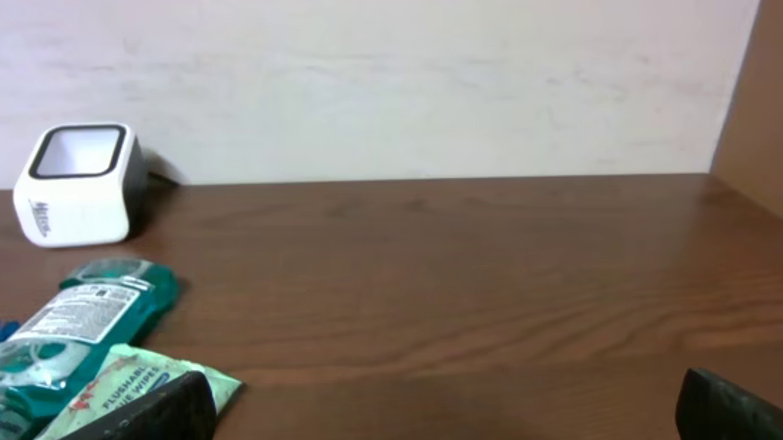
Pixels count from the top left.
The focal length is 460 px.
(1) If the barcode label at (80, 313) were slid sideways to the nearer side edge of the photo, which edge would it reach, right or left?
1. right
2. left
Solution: 2. left
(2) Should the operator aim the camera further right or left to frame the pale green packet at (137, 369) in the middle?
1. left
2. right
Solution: 1. left
